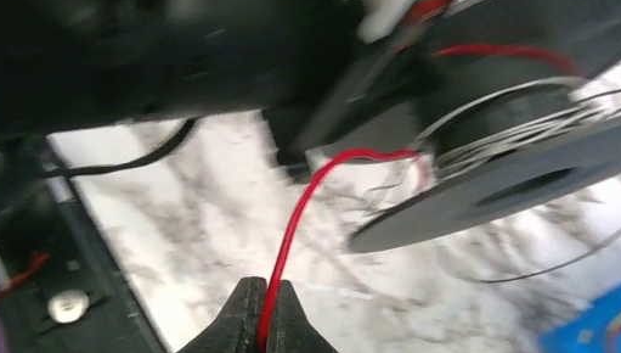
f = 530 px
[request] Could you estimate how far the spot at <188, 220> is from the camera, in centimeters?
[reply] 49.0
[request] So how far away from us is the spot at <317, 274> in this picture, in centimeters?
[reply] 47.1
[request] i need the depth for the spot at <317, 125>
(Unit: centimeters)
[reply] 17.9
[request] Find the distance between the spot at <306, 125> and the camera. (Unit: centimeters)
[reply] 17.9
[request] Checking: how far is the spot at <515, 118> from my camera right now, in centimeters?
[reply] 24.4
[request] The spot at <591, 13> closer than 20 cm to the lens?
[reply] No
